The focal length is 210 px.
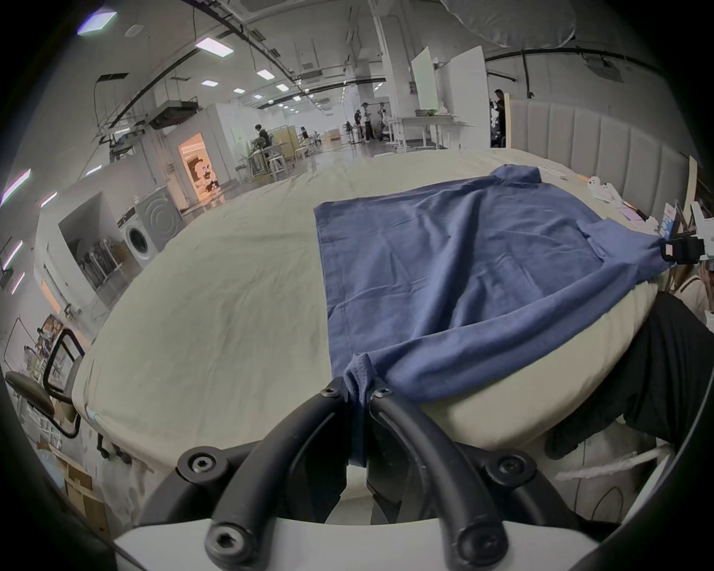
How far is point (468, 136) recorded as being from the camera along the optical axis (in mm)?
2454

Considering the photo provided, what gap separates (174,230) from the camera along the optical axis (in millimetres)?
1828

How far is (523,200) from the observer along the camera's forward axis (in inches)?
13.76

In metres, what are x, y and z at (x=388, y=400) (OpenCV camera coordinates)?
(0.013, 0.048, 0.080)

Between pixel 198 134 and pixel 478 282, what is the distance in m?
8.26

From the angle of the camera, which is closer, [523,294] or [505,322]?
[505,322]

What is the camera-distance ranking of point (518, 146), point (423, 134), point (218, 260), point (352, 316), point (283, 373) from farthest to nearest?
point (423, 134) → point (518, 146) → point (218, 260) → point (352, 316) → point (283, 373)

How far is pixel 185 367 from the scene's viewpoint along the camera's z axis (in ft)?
0.63

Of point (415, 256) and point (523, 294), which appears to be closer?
point (523, 294)

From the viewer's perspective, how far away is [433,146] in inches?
150.99

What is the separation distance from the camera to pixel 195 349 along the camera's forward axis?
211 millimetres

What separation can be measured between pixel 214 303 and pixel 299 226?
0.721 feet

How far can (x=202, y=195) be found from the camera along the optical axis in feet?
18.11

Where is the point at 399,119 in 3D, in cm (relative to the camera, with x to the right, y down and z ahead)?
(66.1, -259.7, 258.8)

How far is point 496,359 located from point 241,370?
0.23 m

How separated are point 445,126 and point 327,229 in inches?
166.56

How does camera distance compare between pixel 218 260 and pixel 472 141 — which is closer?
pixel 218 260

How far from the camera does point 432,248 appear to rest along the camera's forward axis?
26.2cm

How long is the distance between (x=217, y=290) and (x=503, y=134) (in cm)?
579.2

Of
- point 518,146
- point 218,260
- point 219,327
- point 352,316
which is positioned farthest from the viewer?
point 518,146

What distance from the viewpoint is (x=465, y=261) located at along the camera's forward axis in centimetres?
23.0

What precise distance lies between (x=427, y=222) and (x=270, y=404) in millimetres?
315

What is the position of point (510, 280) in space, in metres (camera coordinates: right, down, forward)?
(0.171, -0.006, 0.198)
